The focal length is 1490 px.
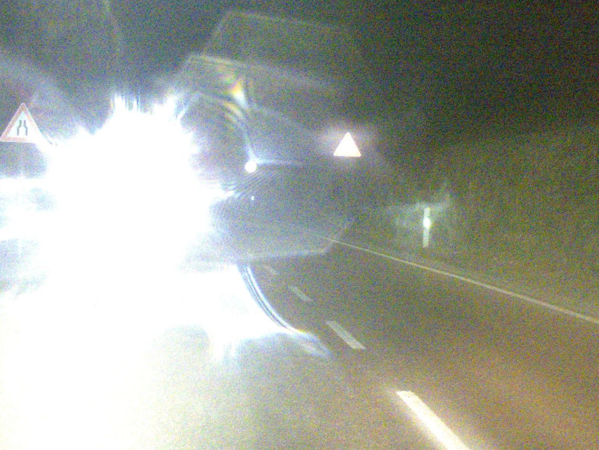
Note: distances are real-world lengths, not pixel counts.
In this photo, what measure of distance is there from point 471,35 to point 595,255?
74.8 feet

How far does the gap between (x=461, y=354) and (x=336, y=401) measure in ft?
11.9

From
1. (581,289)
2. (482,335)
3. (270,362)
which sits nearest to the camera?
(270,362)

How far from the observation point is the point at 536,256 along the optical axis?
25.4m

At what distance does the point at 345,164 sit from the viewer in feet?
153

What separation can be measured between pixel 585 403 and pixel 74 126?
61.8 feet

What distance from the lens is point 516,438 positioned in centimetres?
927

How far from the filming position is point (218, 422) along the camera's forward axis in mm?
9706

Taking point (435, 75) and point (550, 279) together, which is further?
point (435, 75)

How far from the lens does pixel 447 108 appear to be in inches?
2143

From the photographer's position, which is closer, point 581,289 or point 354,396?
point 354,396

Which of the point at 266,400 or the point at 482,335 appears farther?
the point at 482,335

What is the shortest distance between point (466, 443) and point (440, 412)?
1.00 meters

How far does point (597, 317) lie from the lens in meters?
18.0

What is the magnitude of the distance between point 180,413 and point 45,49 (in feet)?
61.6

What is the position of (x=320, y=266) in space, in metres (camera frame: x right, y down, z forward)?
(0.66, 1.29, 46.81)

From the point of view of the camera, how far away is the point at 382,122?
46.7 metres

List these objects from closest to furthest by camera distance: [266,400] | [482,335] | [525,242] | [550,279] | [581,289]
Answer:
[266,400] → [482,335] → [581,289] → [550,279] → [525,242]

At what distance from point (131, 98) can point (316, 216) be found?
62.5ft

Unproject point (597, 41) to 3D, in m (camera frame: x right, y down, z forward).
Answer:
(7.23, -4.42, 36.35)

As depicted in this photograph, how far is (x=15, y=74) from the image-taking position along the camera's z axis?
1098 inches

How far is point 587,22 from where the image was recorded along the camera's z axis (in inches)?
1473

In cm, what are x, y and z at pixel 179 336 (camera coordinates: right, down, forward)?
(-124, 114, 1546)
